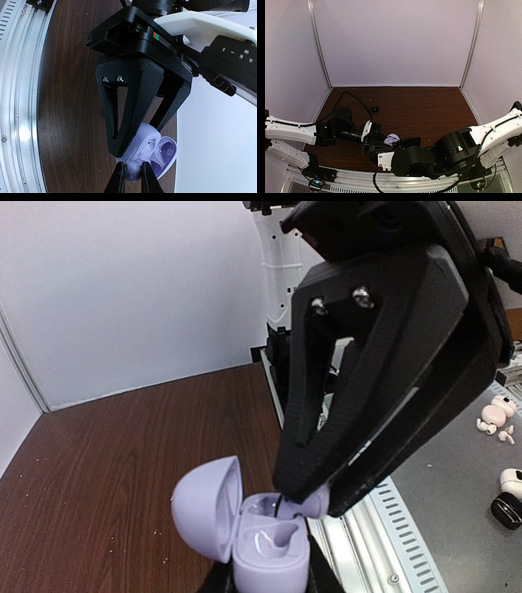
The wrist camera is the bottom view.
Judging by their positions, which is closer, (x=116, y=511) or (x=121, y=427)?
(x=116, y=511)

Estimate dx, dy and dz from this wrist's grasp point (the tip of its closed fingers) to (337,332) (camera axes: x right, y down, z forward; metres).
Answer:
(0.024, -0.079, 0.002)

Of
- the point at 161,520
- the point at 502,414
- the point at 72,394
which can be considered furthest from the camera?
the point at 72,394

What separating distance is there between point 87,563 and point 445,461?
54.5 centimetres

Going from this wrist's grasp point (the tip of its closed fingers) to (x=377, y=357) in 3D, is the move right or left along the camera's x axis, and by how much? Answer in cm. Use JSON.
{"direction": "right", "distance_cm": 2.5}

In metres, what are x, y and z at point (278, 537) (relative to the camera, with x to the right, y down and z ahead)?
(0.003, 0.038, 0.073)

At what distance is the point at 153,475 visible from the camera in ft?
1.365

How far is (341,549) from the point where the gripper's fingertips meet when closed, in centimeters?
23.6

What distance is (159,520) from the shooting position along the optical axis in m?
0.344

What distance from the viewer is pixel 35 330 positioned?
0.567 metres

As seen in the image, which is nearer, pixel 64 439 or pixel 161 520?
pixel 161 520

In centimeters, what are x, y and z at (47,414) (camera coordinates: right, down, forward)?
(-67.6, 2.8, 65.0)

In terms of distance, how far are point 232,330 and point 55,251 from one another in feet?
1.733

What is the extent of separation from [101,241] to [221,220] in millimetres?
294

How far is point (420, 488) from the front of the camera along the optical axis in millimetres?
323

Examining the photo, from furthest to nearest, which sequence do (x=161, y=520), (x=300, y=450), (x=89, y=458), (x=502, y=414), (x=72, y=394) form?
(x=72, y=394) → (x=89, y=458) → (x=502, y=414) → (x=161, y=520) → (x=300, y=450)

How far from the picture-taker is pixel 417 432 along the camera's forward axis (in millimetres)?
74

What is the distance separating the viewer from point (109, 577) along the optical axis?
27.3 centimetres

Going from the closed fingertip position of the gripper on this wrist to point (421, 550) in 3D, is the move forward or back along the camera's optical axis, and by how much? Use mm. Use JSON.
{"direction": "forward", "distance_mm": 162}

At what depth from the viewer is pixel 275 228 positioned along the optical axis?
1.086 ft

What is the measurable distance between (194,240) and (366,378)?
632mm

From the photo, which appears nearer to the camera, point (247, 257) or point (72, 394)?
point (247, 257)

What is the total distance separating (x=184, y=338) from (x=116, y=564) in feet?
1.776

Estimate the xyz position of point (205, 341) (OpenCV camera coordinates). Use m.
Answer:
(-0.163, -0.164, 0.684)

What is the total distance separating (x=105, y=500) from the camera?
1.249 feet

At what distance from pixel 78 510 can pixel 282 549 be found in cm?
46.2

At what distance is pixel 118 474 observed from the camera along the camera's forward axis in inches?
16.76
